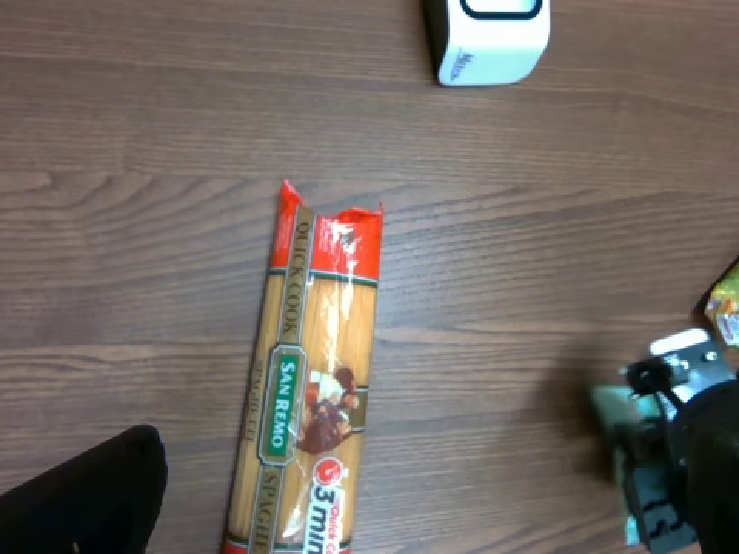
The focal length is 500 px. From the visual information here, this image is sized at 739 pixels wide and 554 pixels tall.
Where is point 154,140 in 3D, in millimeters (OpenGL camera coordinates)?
(-160, 103, -392)

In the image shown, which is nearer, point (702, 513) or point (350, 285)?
point (702, 513)

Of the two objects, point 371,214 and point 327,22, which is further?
point 327,22

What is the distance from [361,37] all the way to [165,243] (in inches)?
9.31

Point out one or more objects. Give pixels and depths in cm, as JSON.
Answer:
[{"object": "spaghetti packet", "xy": [310, 416], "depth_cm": 34.1}]

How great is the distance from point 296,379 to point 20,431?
0.596 ft

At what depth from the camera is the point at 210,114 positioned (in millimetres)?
402

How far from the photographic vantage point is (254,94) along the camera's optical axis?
1.347ft

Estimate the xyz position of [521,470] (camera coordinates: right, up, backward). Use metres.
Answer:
(0.124, -0.158, -0.396)

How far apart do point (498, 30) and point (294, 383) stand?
310mm

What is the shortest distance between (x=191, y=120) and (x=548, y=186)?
0.304 meters

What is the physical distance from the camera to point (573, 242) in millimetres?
436

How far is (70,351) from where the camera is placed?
0.361 metres

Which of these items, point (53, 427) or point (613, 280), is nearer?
point (53, 427)

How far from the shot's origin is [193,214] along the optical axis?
38.8 cm

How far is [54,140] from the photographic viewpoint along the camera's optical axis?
1.251 feet

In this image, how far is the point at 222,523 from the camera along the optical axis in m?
0.357

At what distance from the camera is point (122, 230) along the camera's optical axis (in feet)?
1.242
